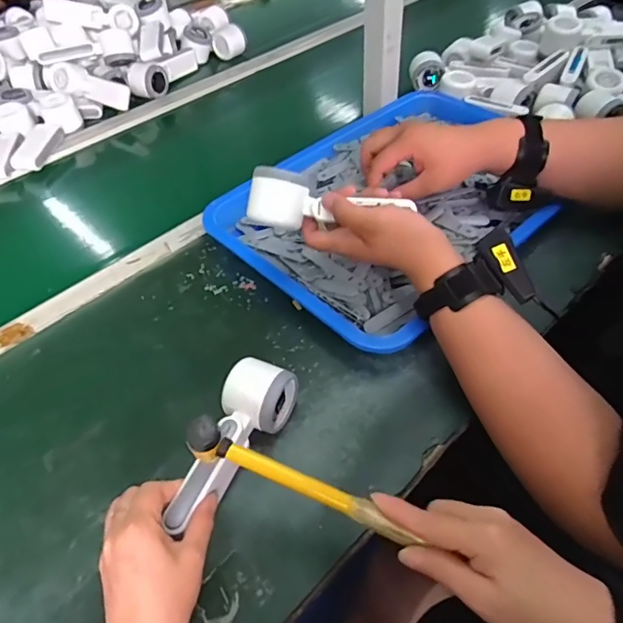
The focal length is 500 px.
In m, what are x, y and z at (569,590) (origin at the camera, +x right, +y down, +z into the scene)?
(0.158, 0.171, 0.305)

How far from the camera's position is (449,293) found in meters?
0.448

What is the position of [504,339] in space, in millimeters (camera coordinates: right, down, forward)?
(170, 25, 436)

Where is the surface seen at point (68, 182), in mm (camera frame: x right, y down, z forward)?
(-828, -440, 1694)

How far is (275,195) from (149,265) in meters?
0.226

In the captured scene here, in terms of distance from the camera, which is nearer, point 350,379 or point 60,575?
point 60,575

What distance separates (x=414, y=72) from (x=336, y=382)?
0.642 m

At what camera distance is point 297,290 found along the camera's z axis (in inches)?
21.30

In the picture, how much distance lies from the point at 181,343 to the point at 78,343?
115 mm

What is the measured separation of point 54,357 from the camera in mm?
541

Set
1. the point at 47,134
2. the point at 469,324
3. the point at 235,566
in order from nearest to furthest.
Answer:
1. the point at 235,566
2. the point at 469,324
3. the point at 47,134

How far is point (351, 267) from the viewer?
570mm

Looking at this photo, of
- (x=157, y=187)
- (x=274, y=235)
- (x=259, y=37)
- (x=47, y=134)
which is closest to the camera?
(x=274, y=235)

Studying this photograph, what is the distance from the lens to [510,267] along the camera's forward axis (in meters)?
0.448

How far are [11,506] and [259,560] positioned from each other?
0.743 feet

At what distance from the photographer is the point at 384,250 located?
0.460 m

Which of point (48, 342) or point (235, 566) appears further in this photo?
point (48, 342)

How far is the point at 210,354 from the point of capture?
542 mm

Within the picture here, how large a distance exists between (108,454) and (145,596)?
17.8 cm

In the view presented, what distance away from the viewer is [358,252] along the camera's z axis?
1.568 feet

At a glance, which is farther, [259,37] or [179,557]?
[259,37]

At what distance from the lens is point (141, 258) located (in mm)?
638

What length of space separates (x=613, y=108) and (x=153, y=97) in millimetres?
777
